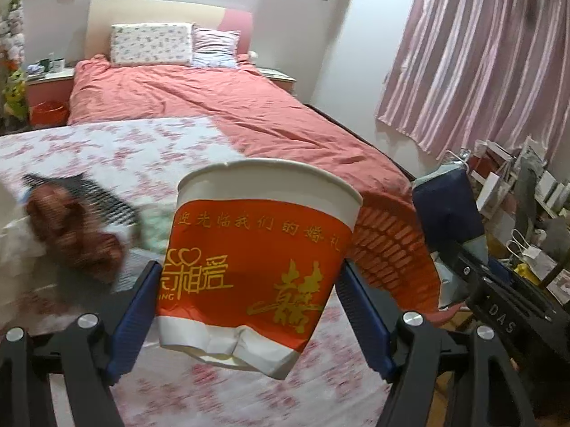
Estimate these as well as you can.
Is the 0.11 metres finger gap wide enough to fit the paper cup seen at [261, 234]? Yes or no? Answer: Yes.
If the pink floral cloth seen at [201, 425] were slid to the paper cup seen at [261, 234], which way would it move in the image, down or up? Answer: Up.
